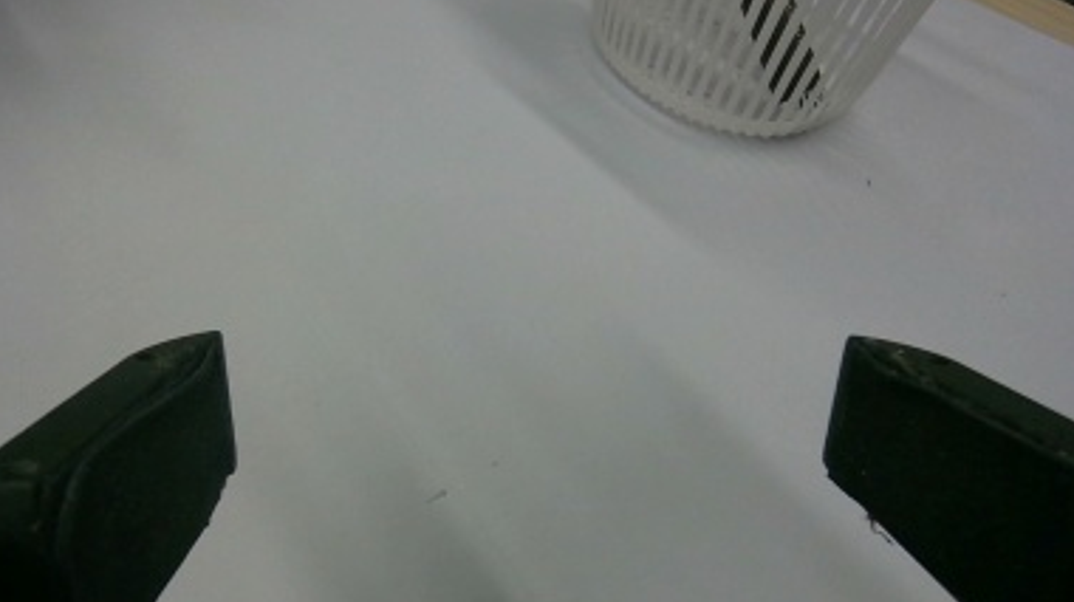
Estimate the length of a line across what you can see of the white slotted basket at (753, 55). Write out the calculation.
Physical size ≈ 10.9 cm
Edge pixels: (606, 56), (888, 56)
Size in the image = 888 − 606 = 282 px
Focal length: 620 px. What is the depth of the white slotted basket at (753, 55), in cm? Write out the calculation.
Distance = focal length × physical size / size in the image = 620 × 10.9 / 282 = 24.0 cm
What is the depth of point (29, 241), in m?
0.222
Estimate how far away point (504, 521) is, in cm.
17.5
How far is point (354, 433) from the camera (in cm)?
18.7
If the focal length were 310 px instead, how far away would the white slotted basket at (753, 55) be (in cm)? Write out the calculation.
Distance = focal length × physical size / size in the image = 310 × 10.9 / 282 = 12.0 cm
